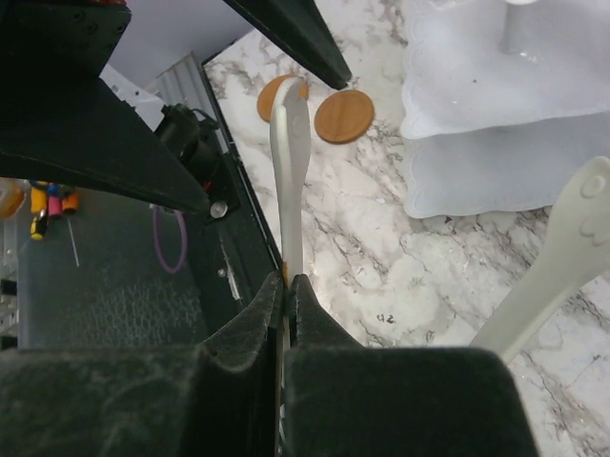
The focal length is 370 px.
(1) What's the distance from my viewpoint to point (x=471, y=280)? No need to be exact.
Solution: 41 cm
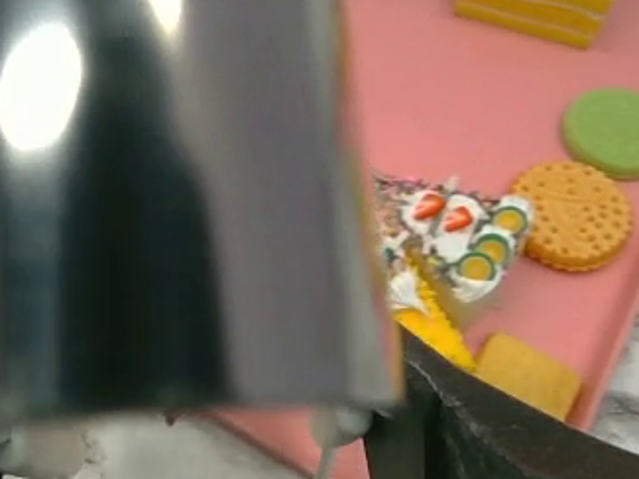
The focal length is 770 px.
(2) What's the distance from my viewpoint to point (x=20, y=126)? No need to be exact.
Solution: 9 cm
